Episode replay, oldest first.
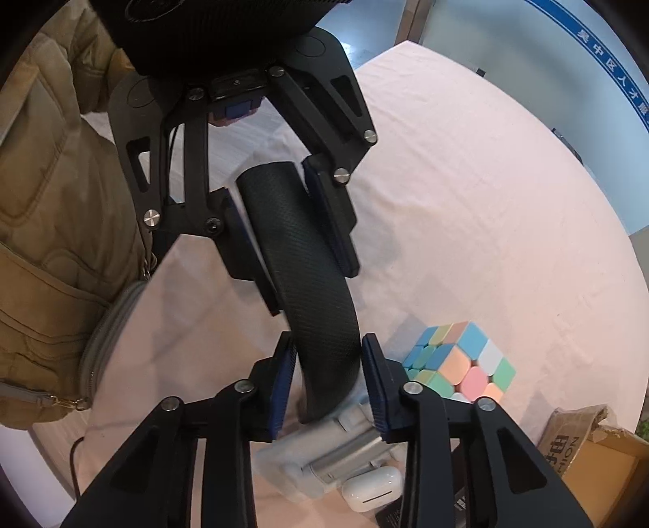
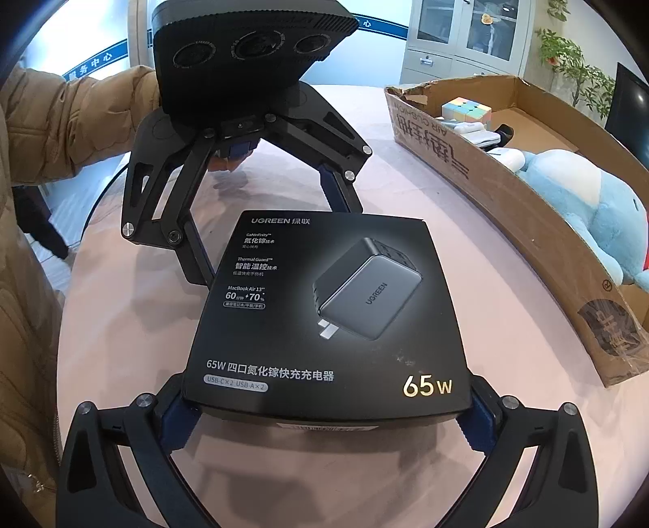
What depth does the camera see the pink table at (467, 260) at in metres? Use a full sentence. From the viewpoint of this photo, the pink table at (467, 260) is 0.191m away.
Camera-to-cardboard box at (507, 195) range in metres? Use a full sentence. The camera sees the cardboard box at (507, 195) at a depth of 0.175m.
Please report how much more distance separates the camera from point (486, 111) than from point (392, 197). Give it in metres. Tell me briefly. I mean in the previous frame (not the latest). The extra depth of point (486, 111) over point (392, 197) is 0.067m.
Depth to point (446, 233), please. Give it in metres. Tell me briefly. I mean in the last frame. The depth of point (446, 233) is 0.210m.
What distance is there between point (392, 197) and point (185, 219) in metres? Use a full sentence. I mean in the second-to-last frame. The direct distance between point (392, 197) and point (185, 219) works out to 0.171m.
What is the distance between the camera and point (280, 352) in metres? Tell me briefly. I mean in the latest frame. Point (280, 352) sits 0.086m from the camera.
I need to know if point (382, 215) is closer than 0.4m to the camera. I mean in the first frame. yes
